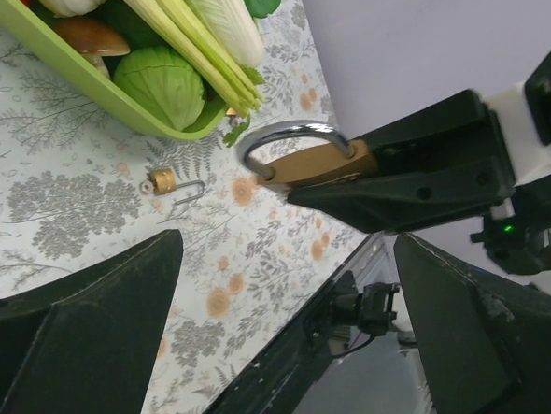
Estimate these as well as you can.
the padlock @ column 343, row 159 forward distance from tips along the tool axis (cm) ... 6
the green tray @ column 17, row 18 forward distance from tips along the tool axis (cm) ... 23
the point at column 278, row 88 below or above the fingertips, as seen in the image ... above
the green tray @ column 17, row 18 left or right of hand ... left
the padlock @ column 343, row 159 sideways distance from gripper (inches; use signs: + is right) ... 1
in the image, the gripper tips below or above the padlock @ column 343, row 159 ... below
